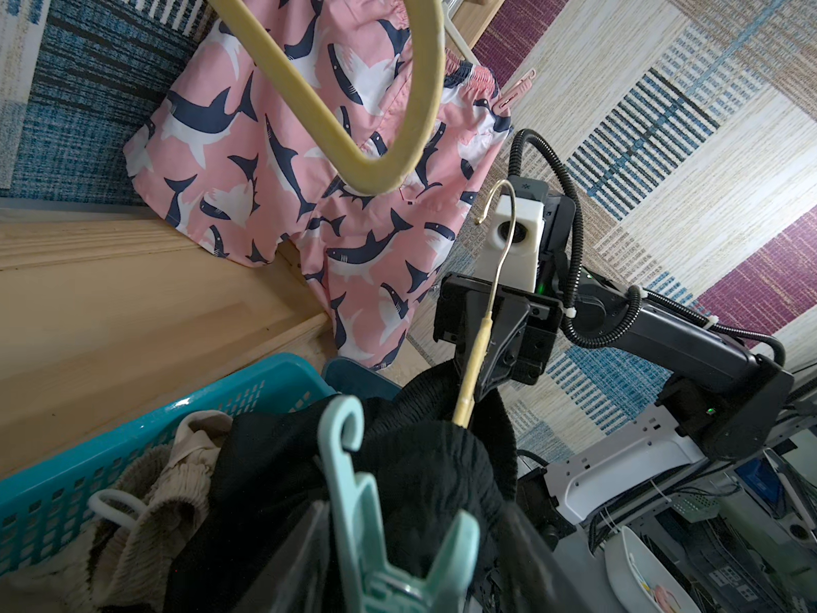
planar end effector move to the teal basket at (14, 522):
Left 21.6cm / down 9.5cm
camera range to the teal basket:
18.3cm
